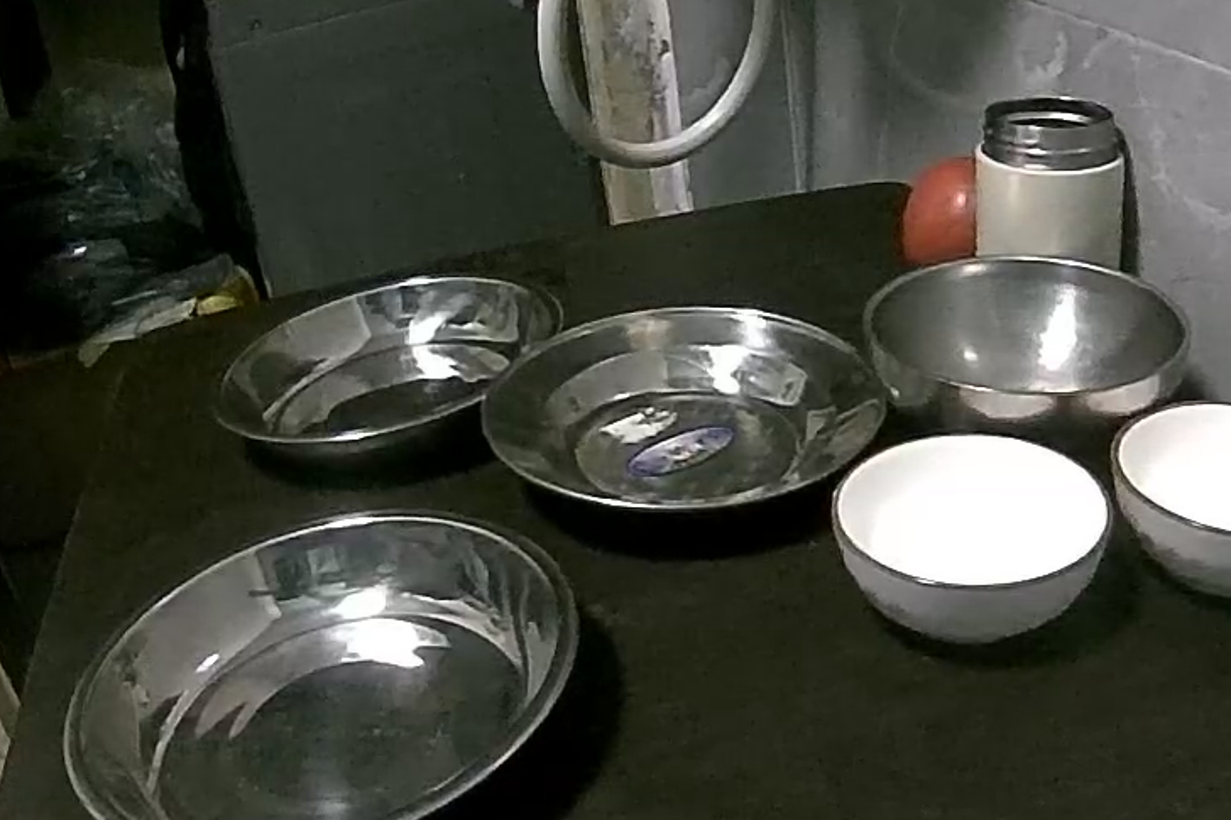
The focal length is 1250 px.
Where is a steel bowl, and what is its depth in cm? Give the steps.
Position in the image: (366, 372)
Endpoints: (221, 421), (556, 316)
Size in the image = √((556 - 221)² + (421 - 316)²) = 351 px
Physical size ≈ 16.0 cm
Depth = focal length × physical size / size in the image = 1250 × 16.0 / 351 = 57.0 cm
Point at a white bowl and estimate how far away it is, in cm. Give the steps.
Position in the image: (968, 540)
Endpoints: (839, 539), (1105, 539)
Size in the image = 1105 - 839 = 266 px
Physical size ≈ 8.3 cm
Depth = focal length × physical size / size in the image = 1250 × 8.3 / 266 = 39.0 cm
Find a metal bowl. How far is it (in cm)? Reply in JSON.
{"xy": [339, 678], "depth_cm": 39.3}
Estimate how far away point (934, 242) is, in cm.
57.6
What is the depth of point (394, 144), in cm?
123.3
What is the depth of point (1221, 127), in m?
0.428
